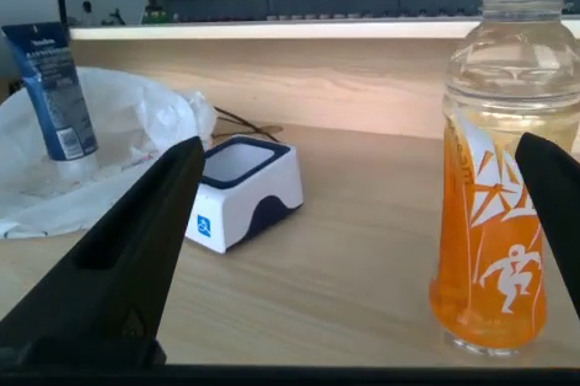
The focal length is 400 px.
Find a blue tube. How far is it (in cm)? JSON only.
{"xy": [50, 91], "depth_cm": 50.0}
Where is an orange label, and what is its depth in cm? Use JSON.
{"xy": [510, 178], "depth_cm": 19.5}
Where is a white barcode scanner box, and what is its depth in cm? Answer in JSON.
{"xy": [243, 189], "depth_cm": 35.8}
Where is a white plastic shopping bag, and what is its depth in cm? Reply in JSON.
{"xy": [15, 178], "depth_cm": 51.5}
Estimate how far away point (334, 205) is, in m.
0.432
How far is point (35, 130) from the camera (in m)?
0.538
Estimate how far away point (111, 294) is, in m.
0.070
